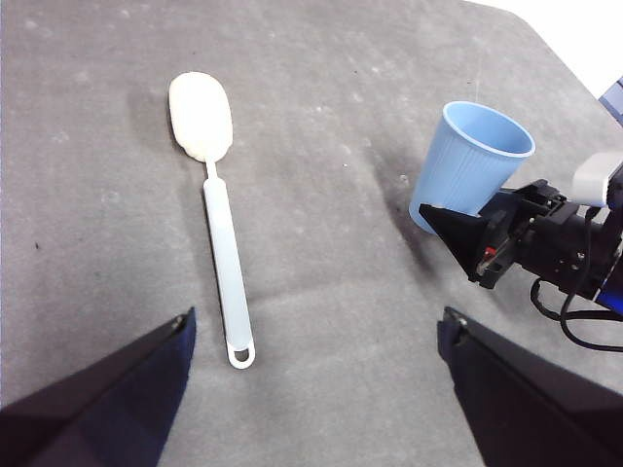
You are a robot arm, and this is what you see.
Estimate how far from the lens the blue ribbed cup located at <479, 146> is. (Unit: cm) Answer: 34.0 cm
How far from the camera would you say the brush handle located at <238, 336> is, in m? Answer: 0.324 m
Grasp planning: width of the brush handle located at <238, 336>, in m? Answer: 0.019 m
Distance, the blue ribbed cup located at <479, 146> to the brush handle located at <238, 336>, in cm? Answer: 23.1 cm
